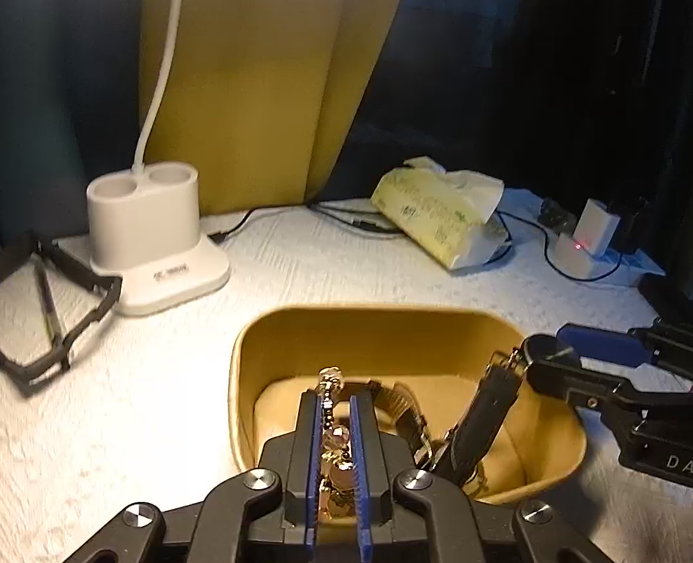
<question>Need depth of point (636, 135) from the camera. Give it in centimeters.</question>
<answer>72.6 centimeters</answer>
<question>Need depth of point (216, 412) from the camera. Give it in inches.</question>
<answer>7.7 inches</answer>
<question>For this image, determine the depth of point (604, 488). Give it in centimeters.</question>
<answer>18.5 centimeters</answer>
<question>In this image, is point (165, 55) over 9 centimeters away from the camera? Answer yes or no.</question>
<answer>Yes</answer>
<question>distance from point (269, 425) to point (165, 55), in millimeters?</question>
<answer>237 millimeters</answer>
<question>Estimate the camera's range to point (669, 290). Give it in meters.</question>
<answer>0.383 meters</answer>
